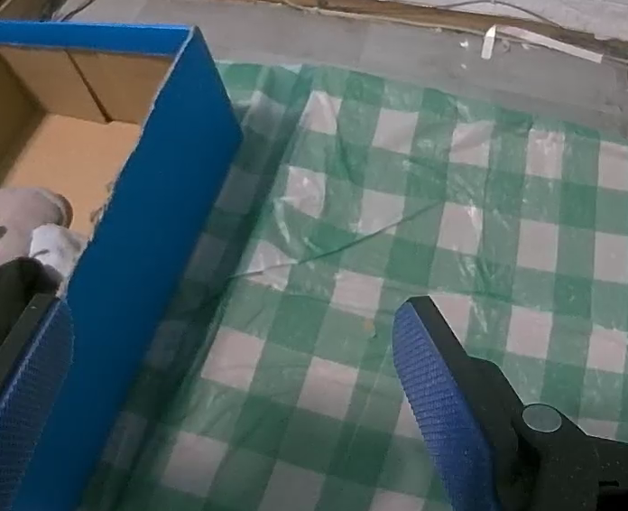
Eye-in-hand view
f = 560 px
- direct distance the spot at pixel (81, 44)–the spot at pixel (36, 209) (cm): 12.6
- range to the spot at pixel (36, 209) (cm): 37.2
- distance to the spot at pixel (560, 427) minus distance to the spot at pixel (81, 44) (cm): -26.4
